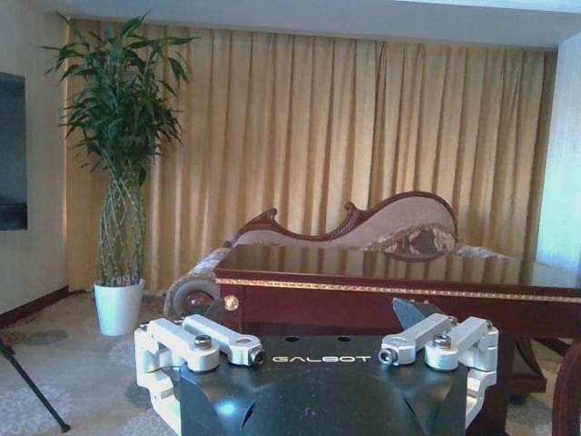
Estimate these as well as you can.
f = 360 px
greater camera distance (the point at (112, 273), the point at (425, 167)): the point at (425, 167)
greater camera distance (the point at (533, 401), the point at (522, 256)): the point at (522, 256)
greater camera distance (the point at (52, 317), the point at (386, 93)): the point at (386, 93)
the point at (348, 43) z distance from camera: 305 cm
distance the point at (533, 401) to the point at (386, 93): 245 cm
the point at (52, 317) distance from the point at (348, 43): 322 cm
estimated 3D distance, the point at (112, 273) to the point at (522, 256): 334 cm
